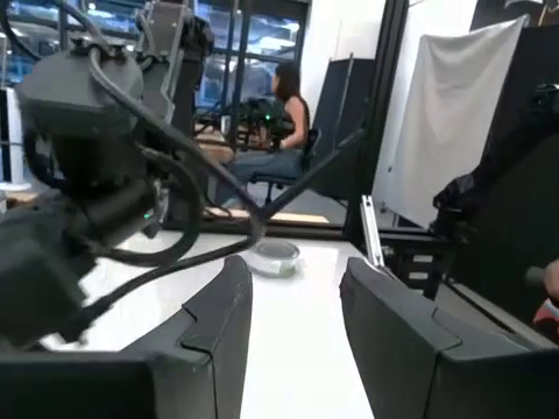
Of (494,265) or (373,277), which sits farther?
(494,265)

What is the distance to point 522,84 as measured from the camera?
268.8 centimetres

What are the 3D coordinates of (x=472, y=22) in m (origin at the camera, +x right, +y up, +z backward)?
(1.713, 1.669, -3.451)

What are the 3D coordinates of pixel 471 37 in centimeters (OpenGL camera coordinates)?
(152.8, 137.6, -309.5)

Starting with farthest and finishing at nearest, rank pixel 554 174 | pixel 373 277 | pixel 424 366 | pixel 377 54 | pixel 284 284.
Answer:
pixel 554 174 → pixel 377 54 → pixel 284 284 → pixel 373 277 → pixel 424 366

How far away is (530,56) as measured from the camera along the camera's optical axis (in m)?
2.65

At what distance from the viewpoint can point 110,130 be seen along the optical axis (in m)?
0.20

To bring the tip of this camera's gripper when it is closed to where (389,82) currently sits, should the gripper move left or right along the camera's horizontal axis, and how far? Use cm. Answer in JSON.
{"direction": "right", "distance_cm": 22.3}

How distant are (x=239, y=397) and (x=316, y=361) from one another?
0.38 metres

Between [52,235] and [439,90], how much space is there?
363.6 centimetres

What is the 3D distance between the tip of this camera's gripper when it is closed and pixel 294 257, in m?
0.54

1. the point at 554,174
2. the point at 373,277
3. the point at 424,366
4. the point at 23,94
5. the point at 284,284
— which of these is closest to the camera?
the point at 424,366

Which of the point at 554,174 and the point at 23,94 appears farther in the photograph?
the point at 554,174

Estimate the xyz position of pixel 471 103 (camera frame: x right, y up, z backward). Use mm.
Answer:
(1506, 841, -3054)

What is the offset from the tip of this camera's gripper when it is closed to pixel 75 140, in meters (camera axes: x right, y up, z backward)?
(-0.118, 0.059, -0.093)

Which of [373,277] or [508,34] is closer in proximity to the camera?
[373,277]

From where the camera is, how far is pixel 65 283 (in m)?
0.18

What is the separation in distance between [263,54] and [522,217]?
2.95 metres

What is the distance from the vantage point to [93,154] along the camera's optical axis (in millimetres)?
213

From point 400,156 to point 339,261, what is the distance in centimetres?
324.0

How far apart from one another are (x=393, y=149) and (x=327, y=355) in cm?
367.4

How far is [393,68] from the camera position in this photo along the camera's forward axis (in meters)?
0.79

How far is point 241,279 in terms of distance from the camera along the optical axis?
8.8 centimetres

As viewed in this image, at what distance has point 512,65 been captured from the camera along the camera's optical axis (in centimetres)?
277.2

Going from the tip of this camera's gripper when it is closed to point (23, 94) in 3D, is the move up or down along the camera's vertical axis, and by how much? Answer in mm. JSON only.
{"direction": "up", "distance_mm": 80}

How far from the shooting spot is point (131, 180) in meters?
0.24

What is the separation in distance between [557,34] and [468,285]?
184.6cm
